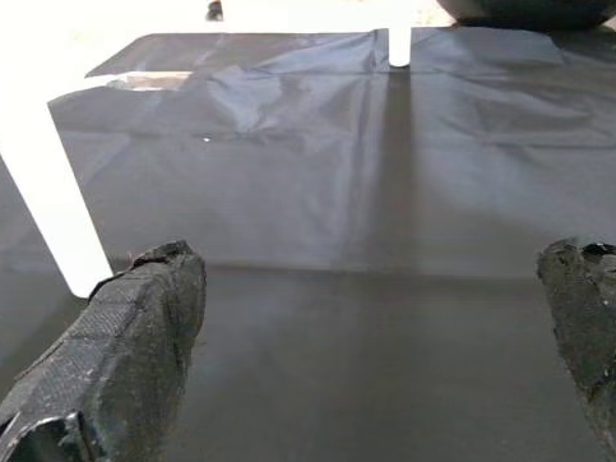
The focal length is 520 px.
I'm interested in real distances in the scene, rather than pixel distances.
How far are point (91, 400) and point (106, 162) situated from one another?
1.419 feet

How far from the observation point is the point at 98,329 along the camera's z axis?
2.89 inches

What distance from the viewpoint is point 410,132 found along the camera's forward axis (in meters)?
0.476

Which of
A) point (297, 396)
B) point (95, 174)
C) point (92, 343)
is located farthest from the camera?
point (95, 174)

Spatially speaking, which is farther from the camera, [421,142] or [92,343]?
[421,142]

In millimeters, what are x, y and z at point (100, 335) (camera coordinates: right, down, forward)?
(-28, 14, 72)

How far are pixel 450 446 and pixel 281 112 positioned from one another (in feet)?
1.242

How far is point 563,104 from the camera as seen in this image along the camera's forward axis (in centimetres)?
50.4

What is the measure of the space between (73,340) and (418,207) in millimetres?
329

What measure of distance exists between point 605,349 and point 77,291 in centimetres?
30.1

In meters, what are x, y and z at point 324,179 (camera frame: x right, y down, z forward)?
(0.013, -0.042, 0.418)

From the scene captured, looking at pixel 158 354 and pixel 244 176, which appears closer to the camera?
pixel 158 354

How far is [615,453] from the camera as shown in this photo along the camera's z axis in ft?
0.257

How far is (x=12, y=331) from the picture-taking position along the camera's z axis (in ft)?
0.990

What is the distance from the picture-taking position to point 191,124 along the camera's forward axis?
51.6cm

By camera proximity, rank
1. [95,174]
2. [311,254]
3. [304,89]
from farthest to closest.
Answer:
[304,89] > [95,174] > [311,254]

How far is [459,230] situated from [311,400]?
0.544 ft

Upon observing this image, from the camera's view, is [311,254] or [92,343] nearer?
[92,343]

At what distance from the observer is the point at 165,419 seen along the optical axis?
8.3 cm

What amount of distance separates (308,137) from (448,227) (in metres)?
0.177

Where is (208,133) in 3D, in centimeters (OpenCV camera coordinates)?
(-9.5, -9.4, 49.8)

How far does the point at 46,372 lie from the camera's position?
0.067 metres

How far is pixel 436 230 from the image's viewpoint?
13.99 inches
